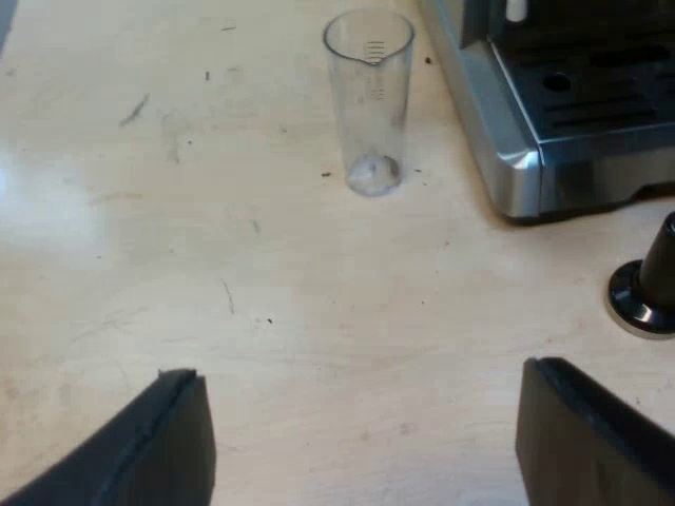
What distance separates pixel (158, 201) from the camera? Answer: 17.8 inches, roughly.
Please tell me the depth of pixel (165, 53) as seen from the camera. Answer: Close to 22.2 inches.
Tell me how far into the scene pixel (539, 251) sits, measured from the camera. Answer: Close to 15.8 inches.
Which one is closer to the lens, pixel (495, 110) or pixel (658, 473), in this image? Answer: Looks like pixel (658, 473).
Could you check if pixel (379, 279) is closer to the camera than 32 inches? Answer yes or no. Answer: yes
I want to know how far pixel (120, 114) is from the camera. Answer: The camera is 20.3 inches from pixel (120, 114).
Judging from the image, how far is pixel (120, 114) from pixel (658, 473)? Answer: Somewhere around 20.2 inches.
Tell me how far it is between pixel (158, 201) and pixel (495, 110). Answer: About 9.3 inches, straight-line.
